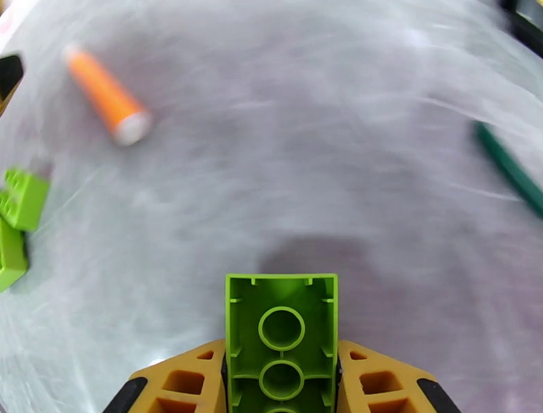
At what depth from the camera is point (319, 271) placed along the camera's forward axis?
10.5 cm

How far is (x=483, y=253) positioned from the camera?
0.10 m

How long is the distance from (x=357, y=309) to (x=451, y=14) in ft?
0.60

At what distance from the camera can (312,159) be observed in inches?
4.50

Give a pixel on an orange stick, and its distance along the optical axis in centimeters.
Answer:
(106, 97), 12.4 centimeters

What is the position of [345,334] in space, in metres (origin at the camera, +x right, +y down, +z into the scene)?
(0.027, 0.047, 0.098)

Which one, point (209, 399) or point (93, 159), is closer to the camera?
point (209, 399)

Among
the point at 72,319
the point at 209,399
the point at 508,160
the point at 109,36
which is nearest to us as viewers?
the point at 209,399

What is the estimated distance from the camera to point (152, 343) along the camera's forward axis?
10.7cm

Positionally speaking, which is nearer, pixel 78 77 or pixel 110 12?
pixel 78 77

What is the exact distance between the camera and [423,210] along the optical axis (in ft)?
0.34

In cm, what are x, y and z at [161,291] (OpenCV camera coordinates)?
(-4.6, 3.5, 11.1)

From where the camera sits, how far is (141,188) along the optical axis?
0.12 m

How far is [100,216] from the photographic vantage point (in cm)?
12.3

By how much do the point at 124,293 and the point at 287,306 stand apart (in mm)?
78

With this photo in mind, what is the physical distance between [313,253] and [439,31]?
0.474ft

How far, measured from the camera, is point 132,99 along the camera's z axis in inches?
5.37

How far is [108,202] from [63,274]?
0.163ft
